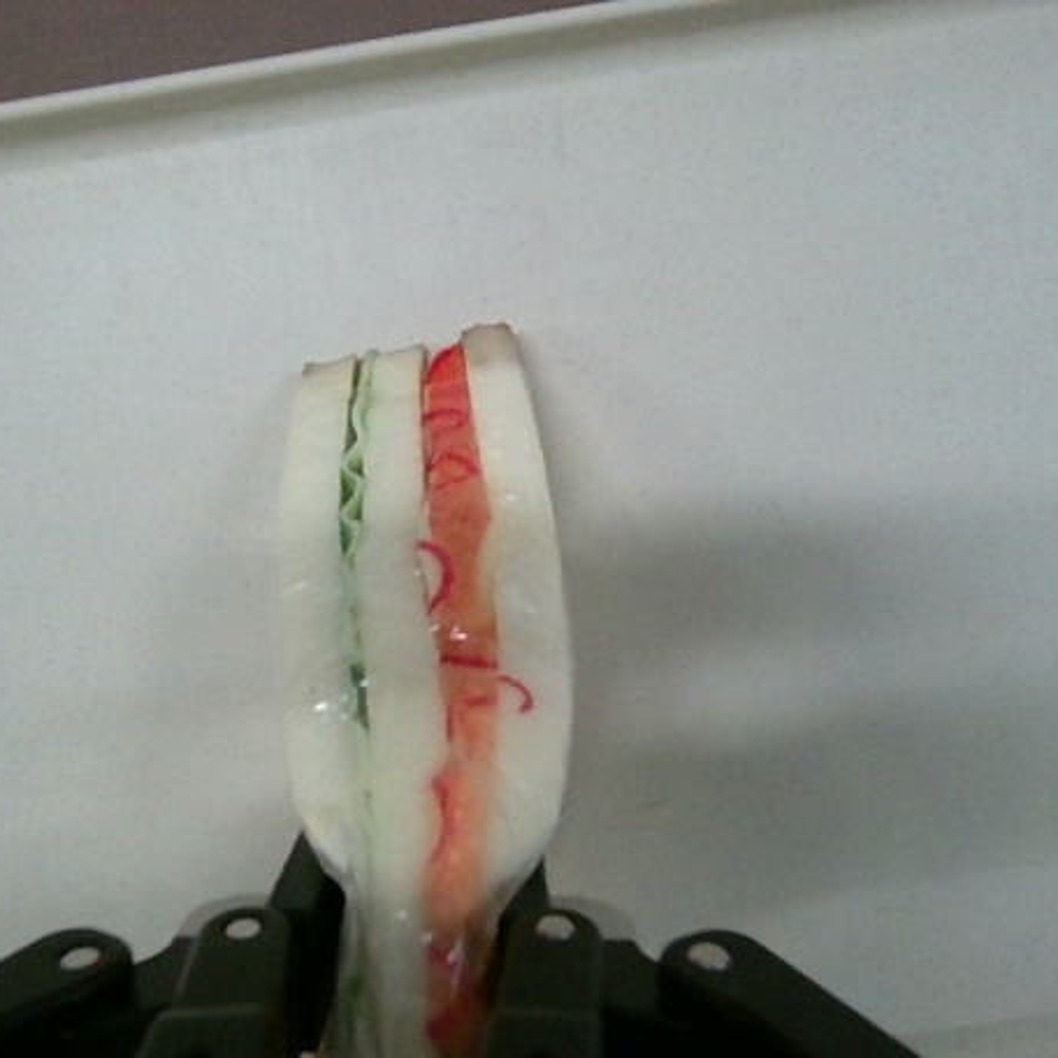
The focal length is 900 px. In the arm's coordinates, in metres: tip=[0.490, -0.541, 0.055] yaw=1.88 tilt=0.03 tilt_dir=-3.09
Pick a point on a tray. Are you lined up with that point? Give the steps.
Tray: pixel (861, 279)
Where the gripper would land: (426, 857)
Gap right in the image ≈ 0.096 m
Gap up in the image ≈ 0.109 m
Image right, in the arm's axes = (cos(yaw), sin(yaw)) = (cos(1.88), sin(1.88)) = (-0.304, 0.953)
Image up, in the arm's axes = (-sin(yaw), cos(yaw)) = (-0.953, -0.304)
Move = gap right × image right + gap up × image up = 0.096 × (-0.304, 0.953) + 0.109 × (-0.953, -0.304) = (-0.133, 0.058) m
Goal = tip + move = (0.490, -0.541) + (-0.133, 0.058) = (0.357, -0.483) m
Distance to move = √((-0.133)² + 0.058²) = 0.145 m
Lined up (within 0.02 m)? 0.145 ≥ 0.02, so no
